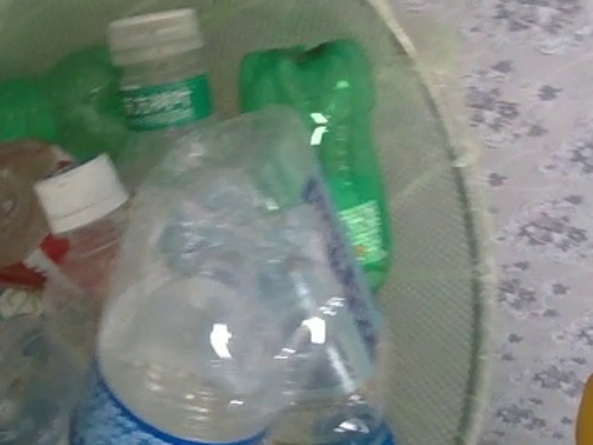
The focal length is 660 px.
Q1. pointing line of jaws within 1cm of the green bottle at (327, 79)
True or false?
A1. False.

Q2. What is the depth gap between the gripper fingertips and the green bottle at (327, 79), along the approach direction only? Report lengths in cm.
A2. Around 20.4cm to go.

